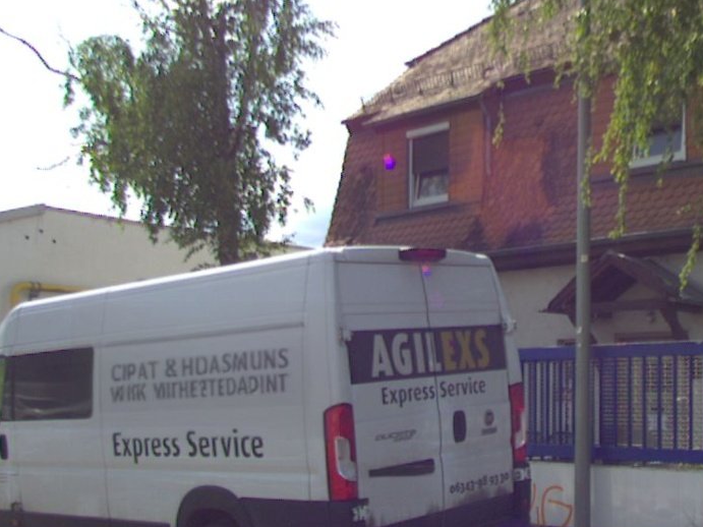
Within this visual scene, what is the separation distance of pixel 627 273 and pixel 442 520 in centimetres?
703

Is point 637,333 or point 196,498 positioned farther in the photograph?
point 637,333

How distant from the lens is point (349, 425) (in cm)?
639

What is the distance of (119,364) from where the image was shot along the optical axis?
8.00 metres

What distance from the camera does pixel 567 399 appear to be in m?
9.30

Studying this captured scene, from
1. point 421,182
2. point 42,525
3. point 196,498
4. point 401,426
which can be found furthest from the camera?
point 421,182

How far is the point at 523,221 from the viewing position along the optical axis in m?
15.6

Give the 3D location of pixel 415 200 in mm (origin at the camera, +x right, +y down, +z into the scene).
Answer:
(1138, -1039, 17693)

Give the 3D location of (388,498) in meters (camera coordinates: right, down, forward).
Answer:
(0.24, 1.47, 6.46)

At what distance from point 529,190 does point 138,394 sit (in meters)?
9.32

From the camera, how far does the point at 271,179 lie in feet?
51.0

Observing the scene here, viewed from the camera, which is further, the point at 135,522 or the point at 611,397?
the point at 611,397

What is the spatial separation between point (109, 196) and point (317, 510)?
32.7 ft

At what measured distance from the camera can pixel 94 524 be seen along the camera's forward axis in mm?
8200

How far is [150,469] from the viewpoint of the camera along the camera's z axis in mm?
7695

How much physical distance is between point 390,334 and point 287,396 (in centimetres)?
80

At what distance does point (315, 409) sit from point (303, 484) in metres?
0.49

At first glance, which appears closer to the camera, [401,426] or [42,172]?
[401,426]

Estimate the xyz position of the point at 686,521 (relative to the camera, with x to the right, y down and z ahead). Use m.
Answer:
(2.90, 2.15, 8.37)

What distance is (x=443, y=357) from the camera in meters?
7.05

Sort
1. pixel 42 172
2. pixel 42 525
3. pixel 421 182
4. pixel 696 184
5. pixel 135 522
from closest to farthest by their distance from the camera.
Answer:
1. pixel 135 522
2. pixel 42 525
3. pixel 696 184
4. pixel 42 172
5. pixel 421 182

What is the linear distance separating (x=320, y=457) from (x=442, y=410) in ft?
3.50

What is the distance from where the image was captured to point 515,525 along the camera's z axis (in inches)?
293
